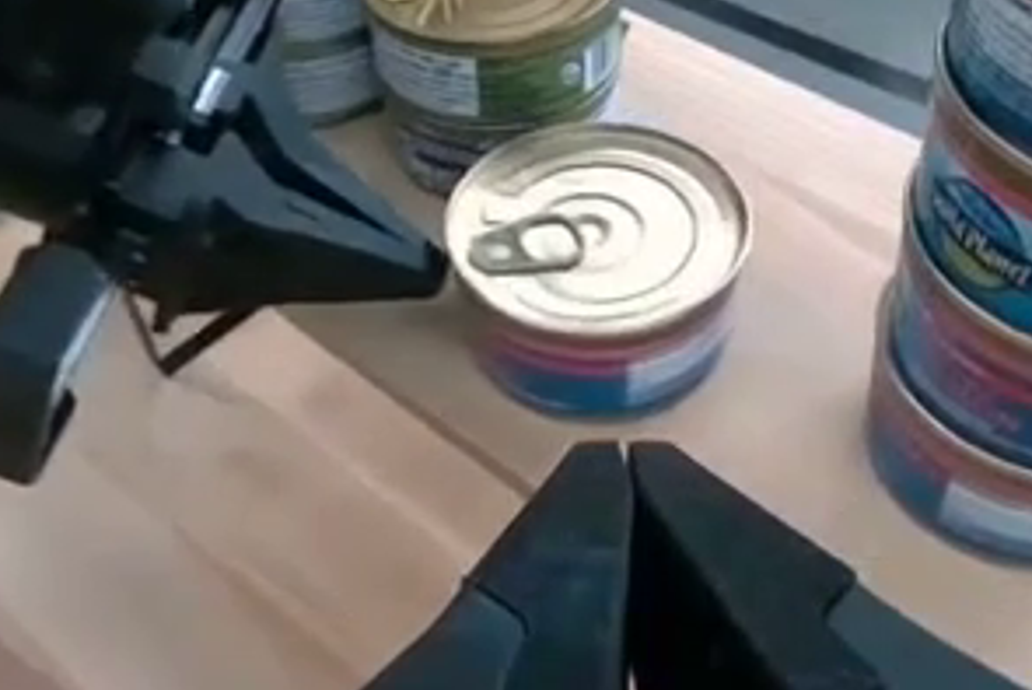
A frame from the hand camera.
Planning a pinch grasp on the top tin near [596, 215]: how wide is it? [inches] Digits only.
3.4

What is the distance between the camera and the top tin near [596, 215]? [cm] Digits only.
32.8

